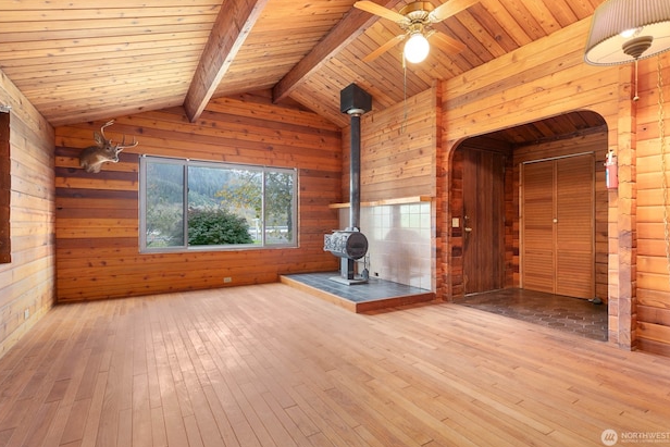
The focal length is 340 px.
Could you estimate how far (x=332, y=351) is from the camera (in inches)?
113

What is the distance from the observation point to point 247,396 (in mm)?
2138

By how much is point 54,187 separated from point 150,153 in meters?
1.28

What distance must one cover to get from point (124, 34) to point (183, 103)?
8.60ft

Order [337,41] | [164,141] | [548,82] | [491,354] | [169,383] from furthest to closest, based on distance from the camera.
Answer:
[164,141], [337,41], [548,82], [491,354], [169,383]

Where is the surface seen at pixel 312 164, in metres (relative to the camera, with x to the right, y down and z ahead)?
(-0.43, -1.15, 6.57)

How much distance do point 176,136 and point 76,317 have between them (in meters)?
2.92

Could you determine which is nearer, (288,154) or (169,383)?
(169,383)

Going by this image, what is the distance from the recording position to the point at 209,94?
13.8 feet

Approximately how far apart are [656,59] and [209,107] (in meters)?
5.57

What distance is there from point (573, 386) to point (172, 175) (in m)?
5.57

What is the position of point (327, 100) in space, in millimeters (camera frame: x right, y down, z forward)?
(-125, -2196, 6022)

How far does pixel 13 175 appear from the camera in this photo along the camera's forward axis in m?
3.14

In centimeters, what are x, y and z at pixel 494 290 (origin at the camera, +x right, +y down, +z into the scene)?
(255, 108, 538)

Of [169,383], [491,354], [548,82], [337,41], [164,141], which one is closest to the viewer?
[169,383]

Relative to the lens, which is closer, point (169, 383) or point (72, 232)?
point (169, 383)

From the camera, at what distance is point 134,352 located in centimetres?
285

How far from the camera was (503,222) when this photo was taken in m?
5.60

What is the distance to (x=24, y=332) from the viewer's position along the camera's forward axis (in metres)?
3.33

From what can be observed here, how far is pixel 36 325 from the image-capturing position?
357 cm

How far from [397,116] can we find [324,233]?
8.51 ft

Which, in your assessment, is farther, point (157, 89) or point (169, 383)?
point (157, 89)

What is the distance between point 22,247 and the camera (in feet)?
11.0
